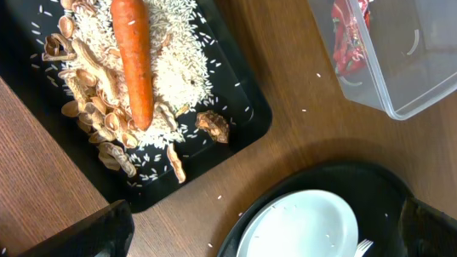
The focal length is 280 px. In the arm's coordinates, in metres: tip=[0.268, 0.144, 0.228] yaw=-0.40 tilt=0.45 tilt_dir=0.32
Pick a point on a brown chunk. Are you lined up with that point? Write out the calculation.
Brown chunk: at (212, 122)
Where the gripper would land: (196, 113)
Offset right in the image ≈ 0.016 m
Offset up in the image ≈ -0.009 m
Image right, in the arm's axes = (cos(yaw), sin(yaw)) = (cos(-0.40), sin(-0.40)) = (0.921, -0.389)
Image up, in the arm's axes = (-sin(yaw), cos(yaw)) = (0.389, 0.921)
Move = offset right × image right + offset up × image up = 0.016 × (0.921, -0.389) + (-0.009) × (0.389, 0.921) = (0.011, -0.015) m
New position = tip + move = (0.268, 0.144) + (0.011, -0.015) = (0.279, 0.129) m
Distance to move = √(0.011² + (-0.015)²) = 0.019 m
Lined up (within 0.02 m)? 0.019 < 0.02, so yes
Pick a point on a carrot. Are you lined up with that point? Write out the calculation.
Carrot: at (128, 8)
Where the gripper would land: (196, 113)
Offset right in the image ≈ -0.060 m
Offset up in the image ≈ 0.104 m
Image right, in the arm's axes = (cos(yaw), sin(yaw)) = (cos(-0.40), sin(-0.40)) = (0.921, -0.389)
Image up, in the arm's axes = (-sin(yaw), cos(yaw)) = (0.389, 0.921)
Move = offset right × image right + offset up × image up = -0.060 × (0.921, -0.389) + 0.104 × (0.389, 0.921) = (-0.015, 0.119) m
New position = tip + move = (0.268, 0.144) + (-0.015, 0.119) = (0.253, 0.263) m
Distance to move = √((-0.015)² + 0.119²) = 0.120 m
Lined up (within 0.02 m)? 0.120 ≥ 0.02, so no
